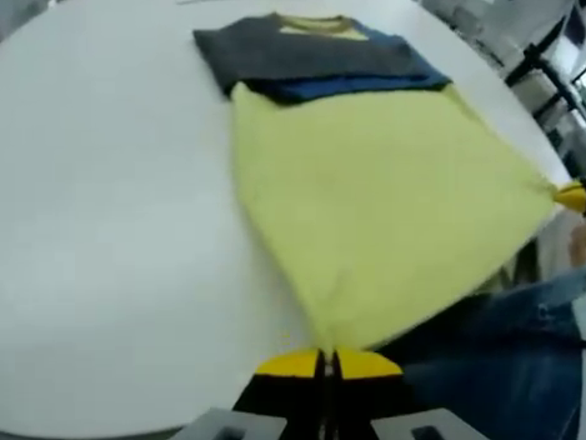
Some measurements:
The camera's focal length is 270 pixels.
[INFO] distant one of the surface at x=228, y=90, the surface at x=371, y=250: The surface at x=228, y=90.
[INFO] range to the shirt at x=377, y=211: 200 millimetres.
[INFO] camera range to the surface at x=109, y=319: 134 millimetres.
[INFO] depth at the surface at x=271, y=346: 147 millimetres.
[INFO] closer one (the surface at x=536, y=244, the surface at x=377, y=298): The surface at x=377, y=298.
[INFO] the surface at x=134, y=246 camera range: 158 millimetres.
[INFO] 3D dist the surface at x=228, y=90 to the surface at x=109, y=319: 217 millimetres.
